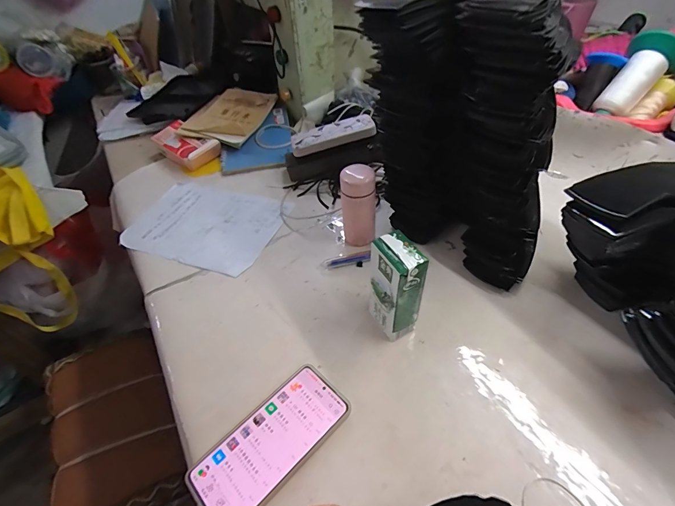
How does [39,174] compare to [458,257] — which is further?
[39,174]

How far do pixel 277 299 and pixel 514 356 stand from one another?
1.010ft

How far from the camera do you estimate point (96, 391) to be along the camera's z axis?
0.65m

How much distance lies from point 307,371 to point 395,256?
171mm

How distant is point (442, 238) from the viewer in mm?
553

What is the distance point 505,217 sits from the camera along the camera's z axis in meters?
0.45

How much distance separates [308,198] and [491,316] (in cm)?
37.3

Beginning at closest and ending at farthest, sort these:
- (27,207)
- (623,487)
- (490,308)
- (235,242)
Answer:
(623,487) < (490,308) < (235,242) < (27,207)

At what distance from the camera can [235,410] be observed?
15.52 inches

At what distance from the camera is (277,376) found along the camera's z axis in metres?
0.41

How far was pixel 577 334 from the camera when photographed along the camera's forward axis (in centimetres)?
43.3

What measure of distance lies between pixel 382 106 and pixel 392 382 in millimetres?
342

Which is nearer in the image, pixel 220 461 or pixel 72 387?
pixel 220 461

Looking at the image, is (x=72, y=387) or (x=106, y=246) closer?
(x=72, y=387)

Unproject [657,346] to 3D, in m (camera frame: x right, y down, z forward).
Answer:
(0.296, 0.086, 0.327)

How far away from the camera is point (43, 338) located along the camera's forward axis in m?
0.88

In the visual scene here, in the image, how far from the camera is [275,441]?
1.187ft

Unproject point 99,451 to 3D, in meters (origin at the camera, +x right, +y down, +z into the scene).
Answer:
(-0.391, 0.325, 0.580)

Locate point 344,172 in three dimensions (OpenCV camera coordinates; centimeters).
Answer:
(1.1, -11.3, 50.0)

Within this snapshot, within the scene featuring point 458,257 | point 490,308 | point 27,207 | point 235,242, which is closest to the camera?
point 490,308

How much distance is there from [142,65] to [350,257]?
0.94 metres

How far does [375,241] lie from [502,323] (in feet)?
0.68

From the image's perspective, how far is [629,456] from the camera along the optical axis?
338 millimetres
